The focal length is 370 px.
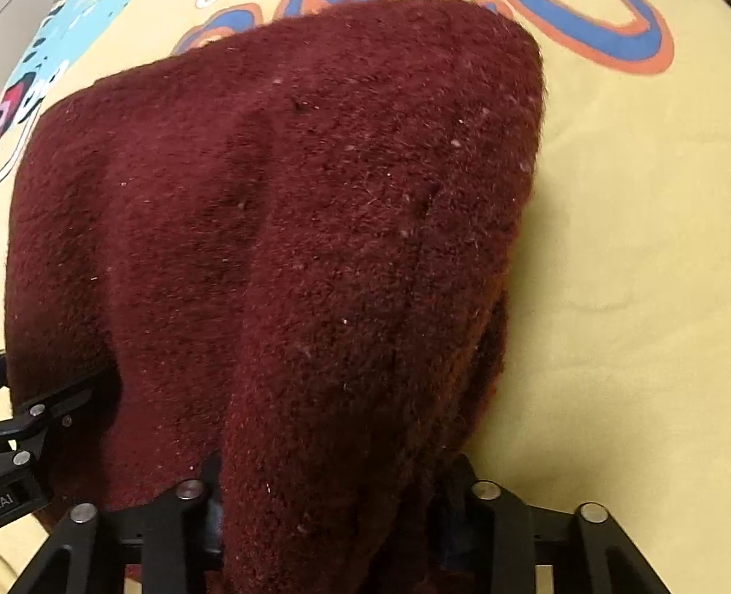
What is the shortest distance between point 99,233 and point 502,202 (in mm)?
152

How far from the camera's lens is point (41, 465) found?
0.10 meters

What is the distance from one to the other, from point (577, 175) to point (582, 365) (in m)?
0.07

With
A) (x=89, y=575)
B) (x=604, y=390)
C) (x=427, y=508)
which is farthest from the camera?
(x=604, y=390)

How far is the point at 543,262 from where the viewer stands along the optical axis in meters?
0.12

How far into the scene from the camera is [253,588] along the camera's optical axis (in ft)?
0.19

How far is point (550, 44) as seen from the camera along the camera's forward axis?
137 millimetres

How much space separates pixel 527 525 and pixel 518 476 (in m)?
0.06

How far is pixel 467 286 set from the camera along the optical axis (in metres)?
0.07

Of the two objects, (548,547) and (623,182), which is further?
(623,182)

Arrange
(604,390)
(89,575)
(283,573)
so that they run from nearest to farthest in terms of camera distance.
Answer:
1. (89,575)
2. (283,573)
3. (604,390)

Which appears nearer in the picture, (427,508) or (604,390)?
(427,508)

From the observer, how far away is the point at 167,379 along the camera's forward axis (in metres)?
0.13

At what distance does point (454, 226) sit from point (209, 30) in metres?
0.26

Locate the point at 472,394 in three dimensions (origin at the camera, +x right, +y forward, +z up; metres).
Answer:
(0.033, 0.106, -0.029)

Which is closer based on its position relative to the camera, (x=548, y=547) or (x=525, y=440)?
(x=548, y=547)

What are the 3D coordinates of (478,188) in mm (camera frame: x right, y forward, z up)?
(23, 71, 22)

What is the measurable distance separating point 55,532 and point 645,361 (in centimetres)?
18.2

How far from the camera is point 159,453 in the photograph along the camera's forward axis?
12.6 cm

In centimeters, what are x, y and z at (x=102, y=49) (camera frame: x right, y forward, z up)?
(-28.5, 26.7, 28.6)

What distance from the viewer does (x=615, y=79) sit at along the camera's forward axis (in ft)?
0.41

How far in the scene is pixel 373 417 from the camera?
6.7cm
